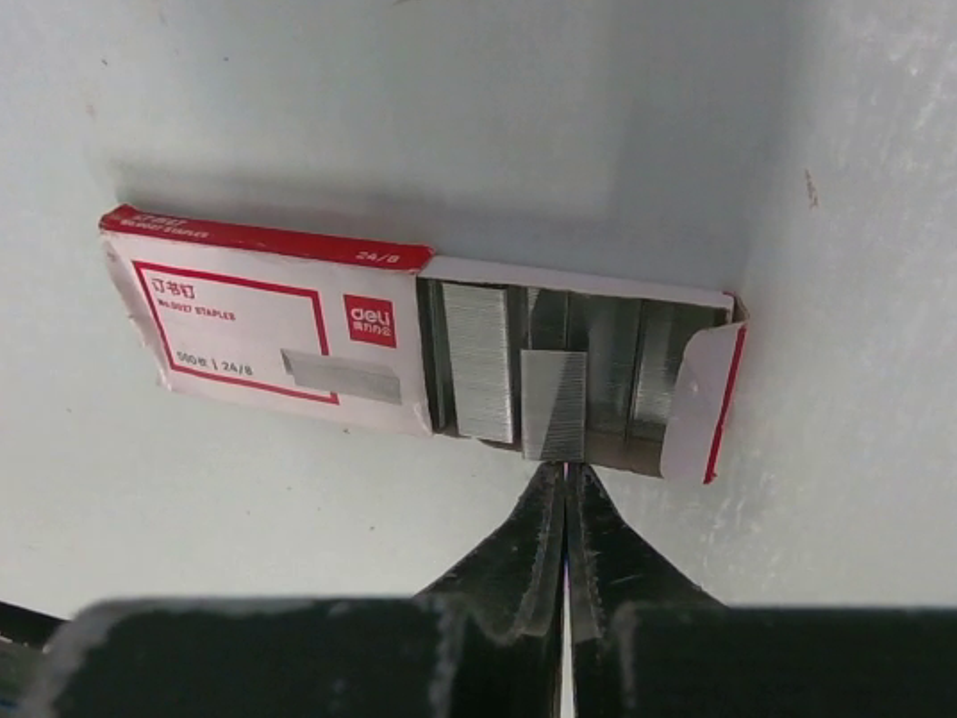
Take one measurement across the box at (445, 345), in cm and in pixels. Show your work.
Actual span ≈ 12.5 cm
Edges: (121, 295), (730, 390)
Apparent span = √((730 - 121)² + (390 - 295)²) = 616 px
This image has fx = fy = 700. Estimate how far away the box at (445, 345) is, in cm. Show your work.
Depth = focal length × actual span / apparent span = 700 × 12.5 / 616 = 14.2 cm
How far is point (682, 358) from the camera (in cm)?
12.5
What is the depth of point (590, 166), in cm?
11.7
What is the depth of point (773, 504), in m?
0.15
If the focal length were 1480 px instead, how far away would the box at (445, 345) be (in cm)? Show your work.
Depth = focal length × actual span / apparent span = 1480 × 12.5 / 616 = 30.0 cm
